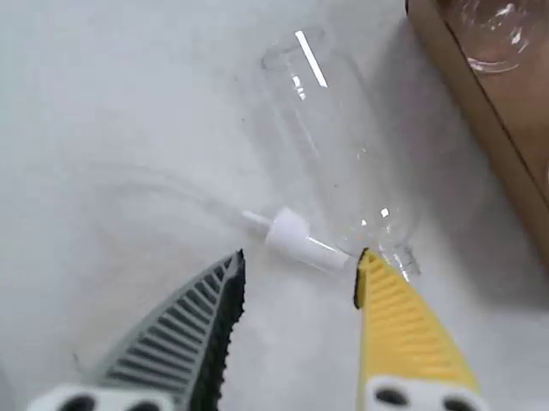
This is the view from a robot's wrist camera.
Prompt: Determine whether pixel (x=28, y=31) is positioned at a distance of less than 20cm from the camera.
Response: No

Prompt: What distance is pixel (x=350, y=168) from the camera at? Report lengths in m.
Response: 0.198m from the camera.

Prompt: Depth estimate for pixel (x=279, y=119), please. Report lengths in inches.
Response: The camera is 8.2in from pixel (x=279, y=119).

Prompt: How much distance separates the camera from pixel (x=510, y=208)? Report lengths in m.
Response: 0.179m.

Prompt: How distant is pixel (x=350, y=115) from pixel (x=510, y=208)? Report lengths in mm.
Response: Looks like 87mm.

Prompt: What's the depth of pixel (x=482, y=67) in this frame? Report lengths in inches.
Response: Roughly 7.2in from the viewpoint.

